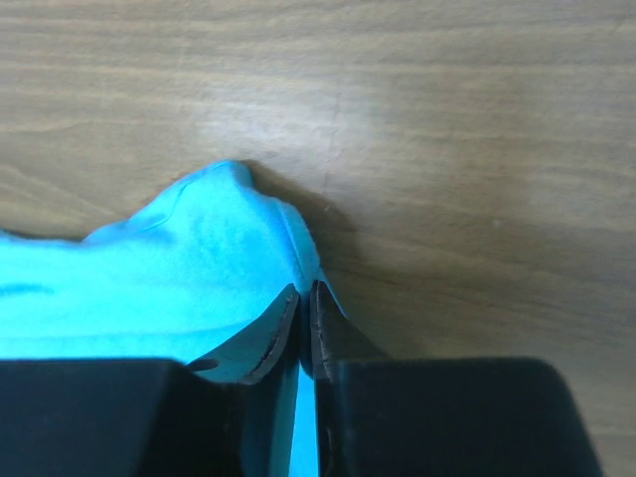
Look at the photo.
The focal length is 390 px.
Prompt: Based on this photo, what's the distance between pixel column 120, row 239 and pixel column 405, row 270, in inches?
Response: 5.3in

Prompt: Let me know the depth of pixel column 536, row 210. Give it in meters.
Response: 0.129m

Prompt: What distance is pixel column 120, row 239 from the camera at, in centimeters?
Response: 18.7cm

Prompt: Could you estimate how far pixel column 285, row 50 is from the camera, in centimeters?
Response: 14.8cm

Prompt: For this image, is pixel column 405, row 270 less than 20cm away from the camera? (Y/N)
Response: Y

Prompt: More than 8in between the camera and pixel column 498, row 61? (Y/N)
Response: N

